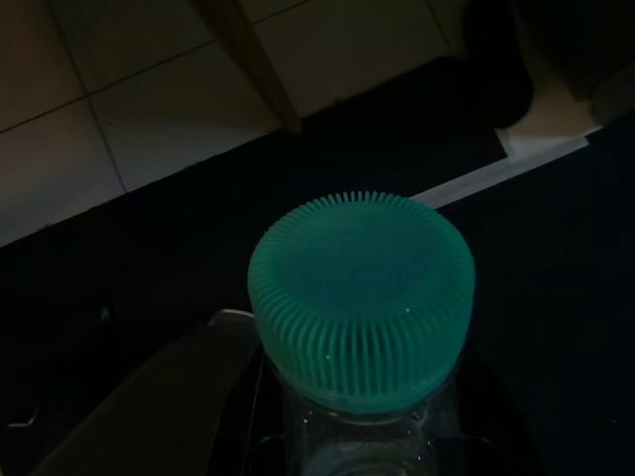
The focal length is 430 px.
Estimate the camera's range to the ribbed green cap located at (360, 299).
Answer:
63 mm
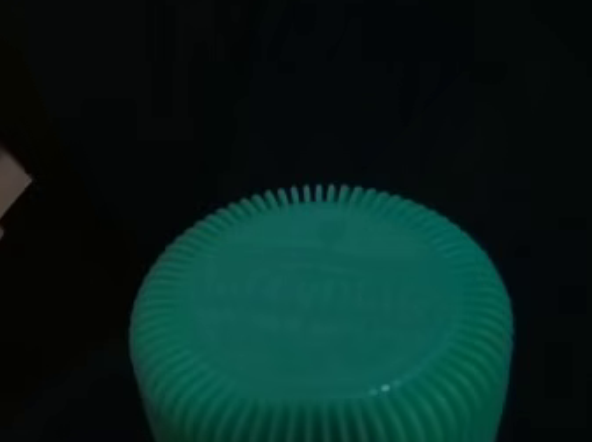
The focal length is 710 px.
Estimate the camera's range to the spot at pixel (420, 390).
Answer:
61 mm
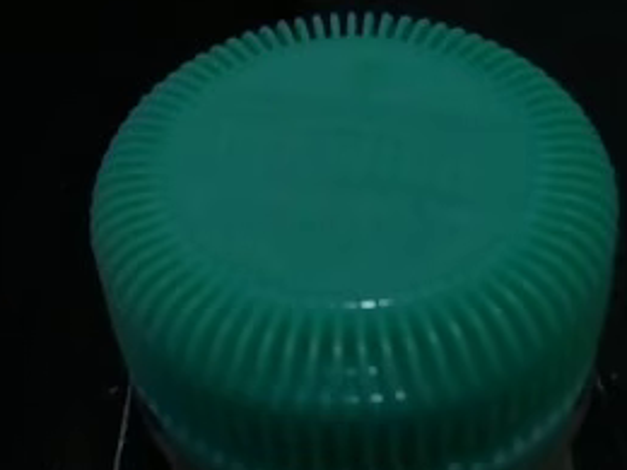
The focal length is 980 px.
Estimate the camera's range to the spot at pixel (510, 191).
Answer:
65 mm
